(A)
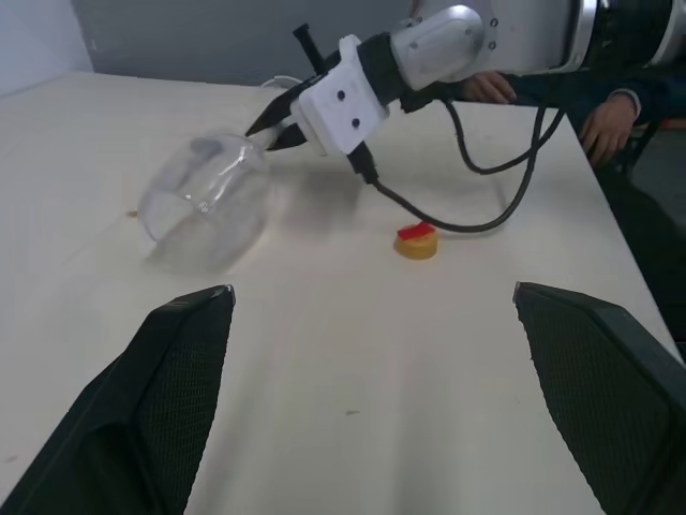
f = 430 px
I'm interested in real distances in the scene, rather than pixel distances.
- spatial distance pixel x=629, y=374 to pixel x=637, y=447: 0.011m.
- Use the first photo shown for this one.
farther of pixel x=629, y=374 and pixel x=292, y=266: Pixel x=292, y=266.
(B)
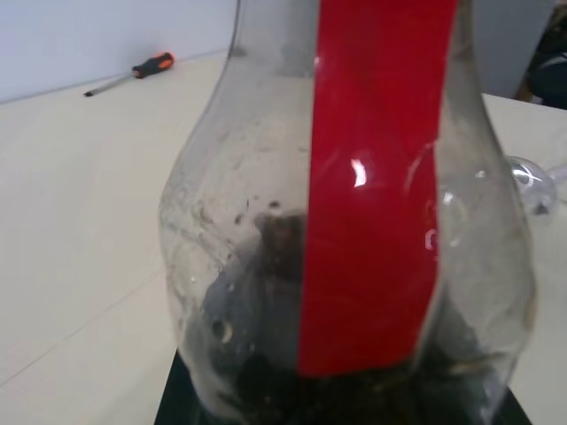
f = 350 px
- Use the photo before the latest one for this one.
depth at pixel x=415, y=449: 0.206m.
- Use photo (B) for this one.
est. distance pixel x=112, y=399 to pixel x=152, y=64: 0.636m.
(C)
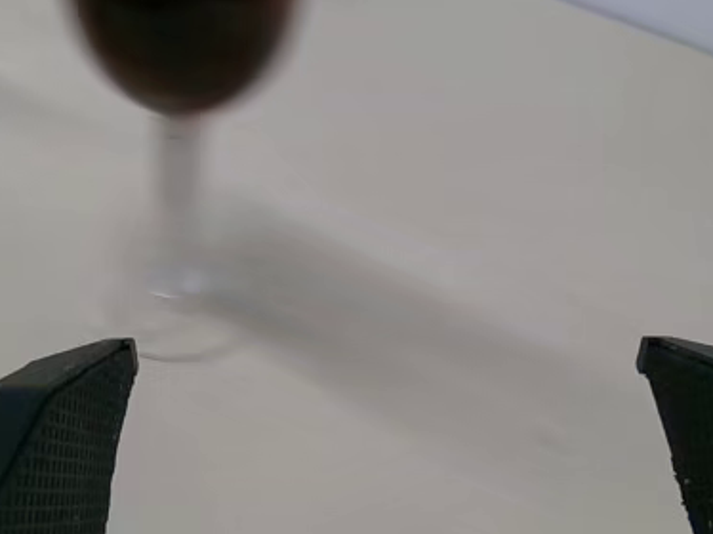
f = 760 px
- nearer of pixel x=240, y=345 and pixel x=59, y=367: Pixel x=59, y=367.
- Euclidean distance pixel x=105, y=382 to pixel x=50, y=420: 0.019m.
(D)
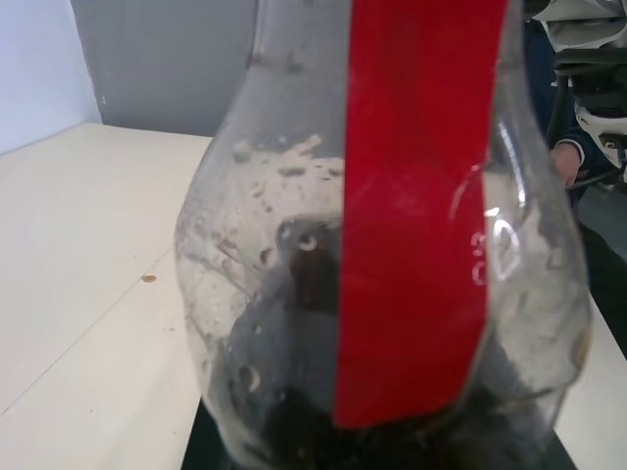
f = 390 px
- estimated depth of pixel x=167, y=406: 0.265m.
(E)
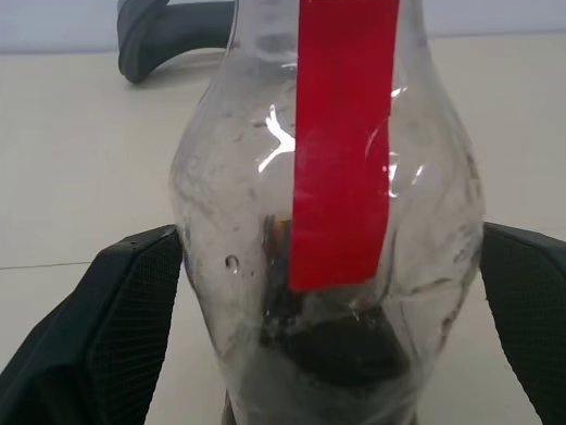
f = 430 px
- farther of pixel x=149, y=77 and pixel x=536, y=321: Pixel x=149, y=77.
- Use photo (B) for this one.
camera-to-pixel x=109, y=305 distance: 0.236m.
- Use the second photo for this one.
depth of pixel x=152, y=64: 0.666m.
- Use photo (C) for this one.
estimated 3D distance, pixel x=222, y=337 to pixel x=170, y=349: 0.023m.
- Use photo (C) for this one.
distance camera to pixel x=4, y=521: 0.061m.
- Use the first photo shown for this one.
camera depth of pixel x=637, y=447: 0.063m.
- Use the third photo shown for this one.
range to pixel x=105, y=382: 0.090m.
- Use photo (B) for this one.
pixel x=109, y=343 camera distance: 0.213m.
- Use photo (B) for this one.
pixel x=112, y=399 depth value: 0.188m.
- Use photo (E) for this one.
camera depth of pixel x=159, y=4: 0.343m.
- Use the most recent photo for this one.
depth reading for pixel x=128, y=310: 0.070m.
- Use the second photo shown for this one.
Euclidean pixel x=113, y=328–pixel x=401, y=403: 0.202m.
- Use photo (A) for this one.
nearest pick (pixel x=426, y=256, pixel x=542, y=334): Pixel x=542, y=334.
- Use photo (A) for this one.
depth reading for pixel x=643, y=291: 0.300m.
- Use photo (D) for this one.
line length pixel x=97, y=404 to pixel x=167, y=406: 0.048m.
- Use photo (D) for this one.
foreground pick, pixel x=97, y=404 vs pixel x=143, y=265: Pixel x=97, y=404.
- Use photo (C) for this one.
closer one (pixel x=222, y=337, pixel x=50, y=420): Pixel x=50, y=420.
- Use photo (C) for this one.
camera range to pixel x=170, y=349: 0.306m.
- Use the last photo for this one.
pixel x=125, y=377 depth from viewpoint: 0.068m.
